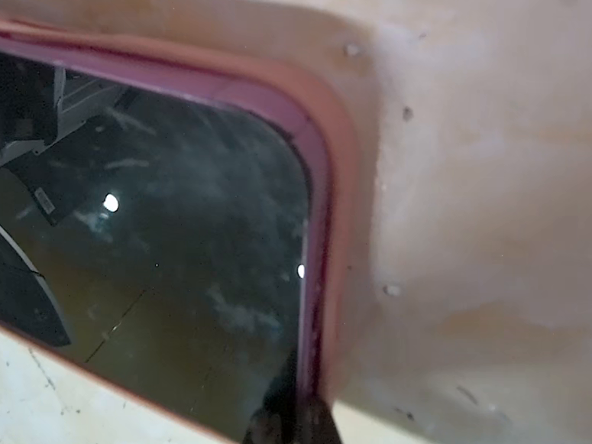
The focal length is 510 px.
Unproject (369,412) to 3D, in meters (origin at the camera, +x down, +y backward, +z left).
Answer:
(0.034, -0.107, -0.014)

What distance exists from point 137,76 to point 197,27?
0.01 meters

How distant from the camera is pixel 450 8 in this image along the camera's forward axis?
0.07m

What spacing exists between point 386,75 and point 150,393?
8.1cm

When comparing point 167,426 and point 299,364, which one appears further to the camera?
point 167,426

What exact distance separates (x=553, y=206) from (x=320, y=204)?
0.03 metres

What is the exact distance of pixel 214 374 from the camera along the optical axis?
10.3 cm

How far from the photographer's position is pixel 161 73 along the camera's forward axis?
7.6 cm

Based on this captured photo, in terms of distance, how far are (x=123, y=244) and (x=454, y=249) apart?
59 mm

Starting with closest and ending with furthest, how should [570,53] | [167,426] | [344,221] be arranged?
[570,53] < [344,221] < [167,426]

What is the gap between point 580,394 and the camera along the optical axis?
0.284ft

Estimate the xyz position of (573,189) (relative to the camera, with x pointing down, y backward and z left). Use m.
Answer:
(-0.005, -0.072, -0.038)

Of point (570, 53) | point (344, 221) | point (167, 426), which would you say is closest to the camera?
point (570, 53)

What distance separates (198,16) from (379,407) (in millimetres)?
76

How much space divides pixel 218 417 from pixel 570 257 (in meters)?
0.07

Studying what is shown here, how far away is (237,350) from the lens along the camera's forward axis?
0.319 feet

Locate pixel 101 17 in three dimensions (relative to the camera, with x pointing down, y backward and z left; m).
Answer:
(-0.035, -0.090, 0.036)

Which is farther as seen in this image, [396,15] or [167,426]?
[167,426]

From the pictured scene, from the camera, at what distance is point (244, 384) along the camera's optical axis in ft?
0.33

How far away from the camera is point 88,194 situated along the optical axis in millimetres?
93

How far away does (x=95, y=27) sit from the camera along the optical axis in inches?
3.61

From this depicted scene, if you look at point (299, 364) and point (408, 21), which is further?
point (299, 364)

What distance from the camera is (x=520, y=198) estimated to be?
7.6 cm
